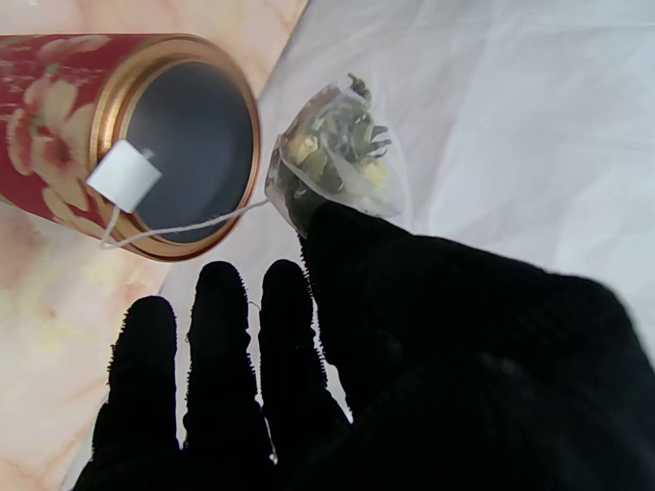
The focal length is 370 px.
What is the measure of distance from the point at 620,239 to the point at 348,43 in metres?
0.373

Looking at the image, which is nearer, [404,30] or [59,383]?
[59,383]

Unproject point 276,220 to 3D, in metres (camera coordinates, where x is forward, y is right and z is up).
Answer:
(0.389, -0.054, 0.027)

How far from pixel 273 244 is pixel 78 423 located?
259 mm

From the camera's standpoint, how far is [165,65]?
14.0 cm

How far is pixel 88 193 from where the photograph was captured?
130 mm

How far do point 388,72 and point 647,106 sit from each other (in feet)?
0.773

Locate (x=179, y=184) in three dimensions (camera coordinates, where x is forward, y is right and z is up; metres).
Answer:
(0.158, -0.065, 0.027)

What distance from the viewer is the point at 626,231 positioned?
27.9 centimetres

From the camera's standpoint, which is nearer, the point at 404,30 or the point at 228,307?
the point at 228,307

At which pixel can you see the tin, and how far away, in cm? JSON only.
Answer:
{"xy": [54, 129], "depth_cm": 12.8}

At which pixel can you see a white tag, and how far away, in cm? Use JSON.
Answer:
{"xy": [124, 176], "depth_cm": 13.2}

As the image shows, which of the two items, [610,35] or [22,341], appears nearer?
[22,341]

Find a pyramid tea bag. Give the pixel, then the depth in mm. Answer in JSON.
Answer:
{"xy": [338, 154], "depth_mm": 107}

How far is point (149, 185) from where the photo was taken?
0.142m

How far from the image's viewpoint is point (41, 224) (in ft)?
0.884

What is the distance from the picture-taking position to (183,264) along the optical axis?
0.396 m

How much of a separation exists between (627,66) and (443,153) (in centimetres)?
16.6

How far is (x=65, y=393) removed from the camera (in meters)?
0.324

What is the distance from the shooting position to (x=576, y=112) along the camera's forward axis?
33.5cm
